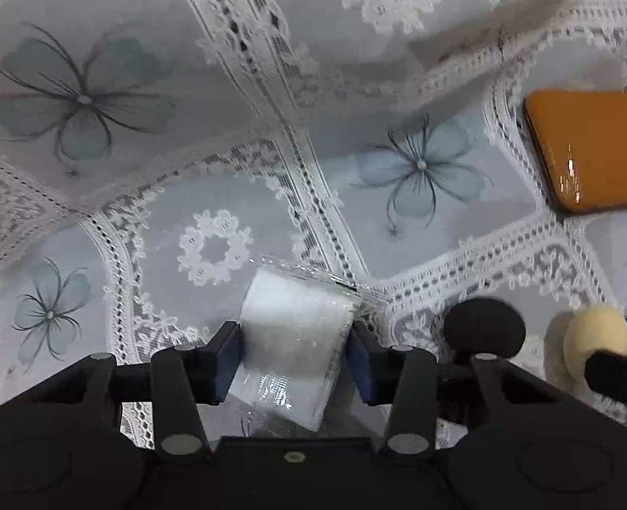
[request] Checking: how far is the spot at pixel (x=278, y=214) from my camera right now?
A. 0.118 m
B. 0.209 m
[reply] B
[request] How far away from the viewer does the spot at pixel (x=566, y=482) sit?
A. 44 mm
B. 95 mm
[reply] A
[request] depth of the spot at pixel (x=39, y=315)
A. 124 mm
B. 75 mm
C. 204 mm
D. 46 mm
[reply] C
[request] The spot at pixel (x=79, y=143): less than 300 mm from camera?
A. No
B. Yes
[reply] B
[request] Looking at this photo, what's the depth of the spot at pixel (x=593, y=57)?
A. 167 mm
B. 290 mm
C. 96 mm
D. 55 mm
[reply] A
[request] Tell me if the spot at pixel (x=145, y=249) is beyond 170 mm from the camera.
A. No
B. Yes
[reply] B
